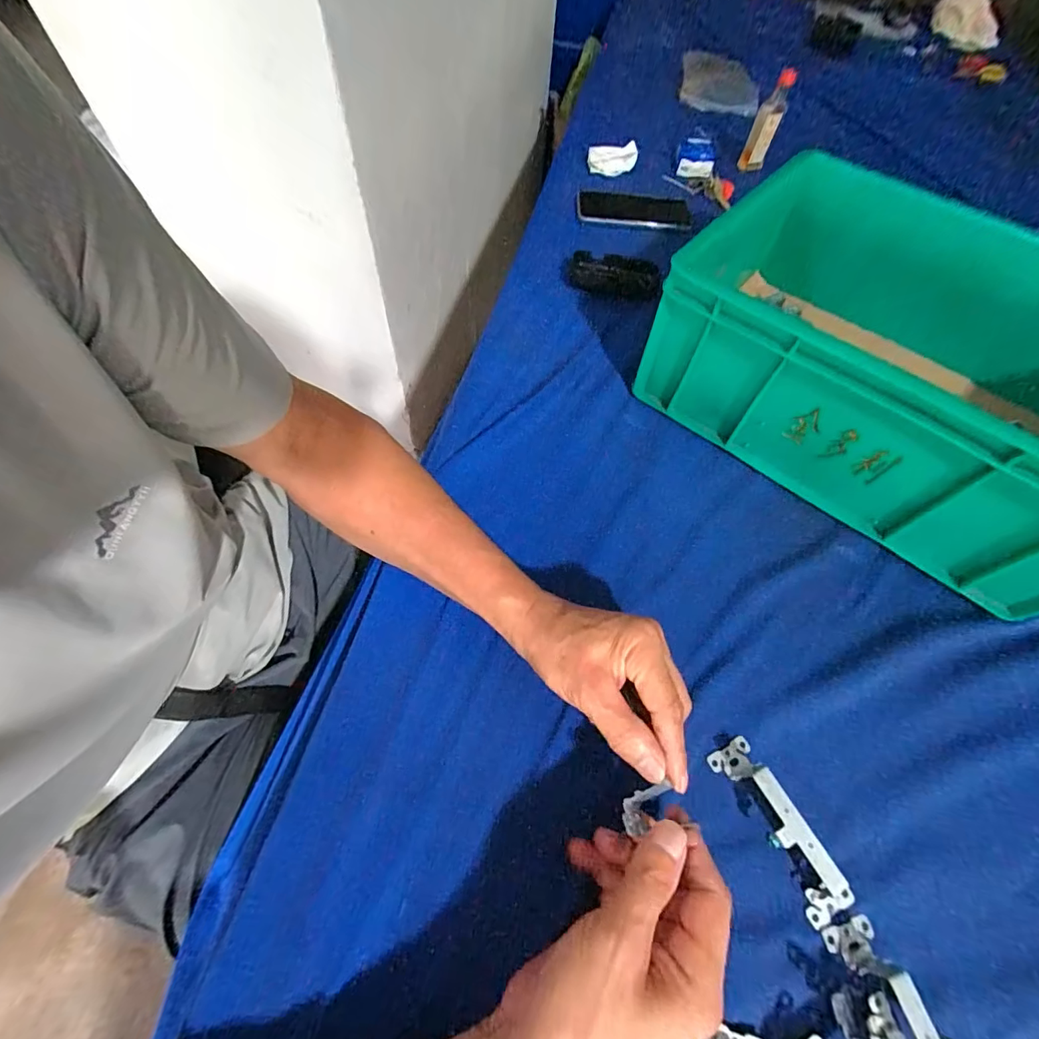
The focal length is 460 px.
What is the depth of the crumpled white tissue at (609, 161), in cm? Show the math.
Opposite edges: (586, 163), (638, 156)
Real size: about 8.3 cm
Size in pixels = sqrt((638 - 586)^2 + (163 - 156)^2) = 52 px
Depth = focal length * real size / size in pixels = 460 * 8.3 / 52 = 73.4 cm
